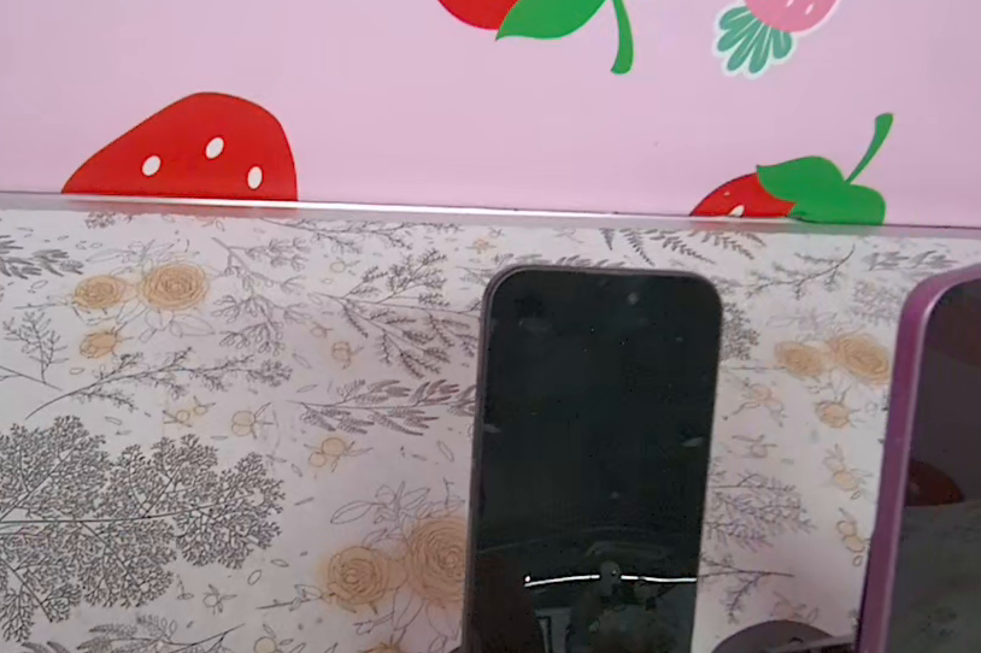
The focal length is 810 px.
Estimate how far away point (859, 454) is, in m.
0.43
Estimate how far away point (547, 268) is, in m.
0.23
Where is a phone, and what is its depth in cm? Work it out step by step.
Position in the image: (589, 527)
Opposite edges: (470, 518), (701, 535)
Apparent span = √((701 − 470)² + (535 − 518)²) = 232 px
Actual span ≈ 7.1 cm
Depth = focal length × actual span ÷ apparent span = 810 × 7.1 ÷ 232 = 24.8 cm
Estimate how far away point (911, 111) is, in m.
0.56
